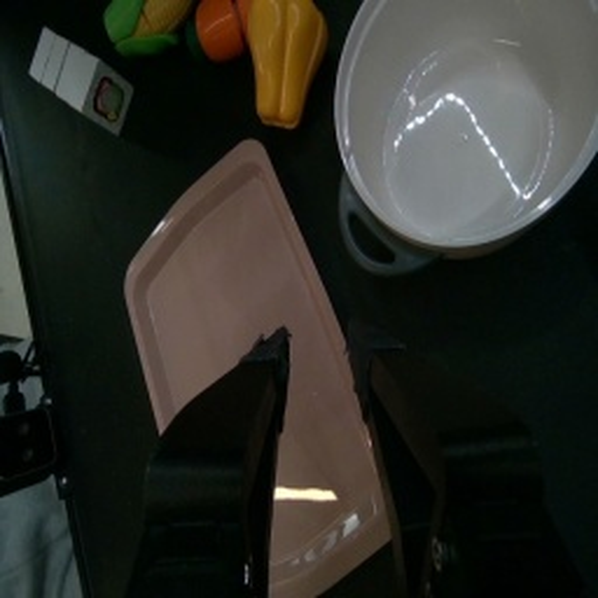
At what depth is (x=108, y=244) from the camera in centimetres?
33.1

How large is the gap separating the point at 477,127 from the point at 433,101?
0.087 feet

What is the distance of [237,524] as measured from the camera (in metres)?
0.070

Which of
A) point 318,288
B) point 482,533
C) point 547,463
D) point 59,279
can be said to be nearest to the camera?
point 482,533

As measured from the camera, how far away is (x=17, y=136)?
1.392ft

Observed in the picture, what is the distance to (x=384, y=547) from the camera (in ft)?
0.667

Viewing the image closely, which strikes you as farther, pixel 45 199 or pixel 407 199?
pixel 45 199

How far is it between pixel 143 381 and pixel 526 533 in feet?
0.929

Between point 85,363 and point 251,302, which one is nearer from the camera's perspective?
point 251,302

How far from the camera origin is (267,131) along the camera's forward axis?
0.882 feet

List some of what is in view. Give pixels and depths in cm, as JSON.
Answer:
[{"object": "squash", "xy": [283, 57], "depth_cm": 21.4}]

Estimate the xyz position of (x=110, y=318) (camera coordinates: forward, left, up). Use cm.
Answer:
(31.8, 16.6, -1.4)

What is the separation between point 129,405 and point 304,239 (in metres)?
0.178

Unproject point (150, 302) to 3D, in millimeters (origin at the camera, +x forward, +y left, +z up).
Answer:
(297, 122, -3)

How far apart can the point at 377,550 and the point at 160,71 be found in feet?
1.096

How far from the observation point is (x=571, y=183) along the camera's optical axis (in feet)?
0.416

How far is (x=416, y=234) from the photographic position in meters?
0.154

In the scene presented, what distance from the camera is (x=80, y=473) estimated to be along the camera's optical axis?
314 mm
